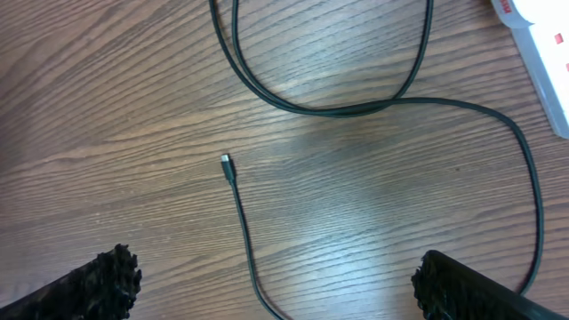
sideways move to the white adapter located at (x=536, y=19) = 6.3 in to the right
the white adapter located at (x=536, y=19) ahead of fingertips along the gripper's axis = 5.2 in
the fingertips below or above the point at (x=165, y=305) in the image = above
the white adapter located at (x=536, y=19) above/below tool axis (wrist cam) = 3.0 in up
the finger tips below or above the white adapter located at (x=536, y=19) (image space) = below
